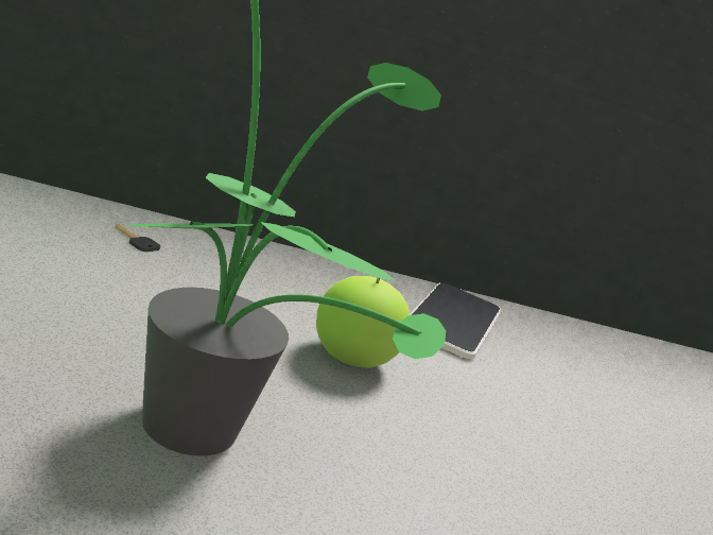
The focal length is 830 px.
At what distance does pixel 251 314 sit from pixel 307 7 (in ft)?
1.905

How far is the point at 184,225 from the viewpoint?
0.443 m

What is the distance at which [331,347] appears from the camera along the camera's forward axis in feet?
2.095

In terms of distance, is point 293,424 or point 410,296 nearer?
point 293,424

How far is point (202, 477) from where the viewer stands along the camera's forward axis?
1.569 feet

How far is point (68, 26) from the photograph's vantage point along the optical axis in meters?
0.965

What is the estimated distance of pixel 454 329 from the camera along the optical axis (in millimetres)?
773

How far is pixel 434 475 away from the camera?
0.554m

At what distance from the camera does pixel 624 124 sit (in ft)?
3.580

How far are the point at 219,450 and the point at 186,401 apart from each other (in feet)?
0.154

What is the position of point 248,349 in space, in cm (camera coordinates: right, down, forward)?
(-6.1, 4.7, 47.2)

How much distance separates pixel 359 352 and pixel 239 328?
0.516ft

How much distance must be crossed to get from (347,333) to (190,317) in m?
0.167

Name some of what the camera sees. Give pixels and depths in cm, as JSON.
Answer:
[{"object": "phone", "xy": [459, 318], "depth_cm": 80.1}, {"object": "key", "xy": [140, 241], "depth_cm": 74.6}]

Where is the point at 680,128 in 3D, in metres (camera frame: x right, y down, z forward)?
(0.435, -0.186, 1.103)

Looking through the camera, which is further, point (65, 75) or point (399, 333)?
point (65, 75)

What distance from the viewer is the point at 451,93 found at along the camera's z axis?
41.26 inches
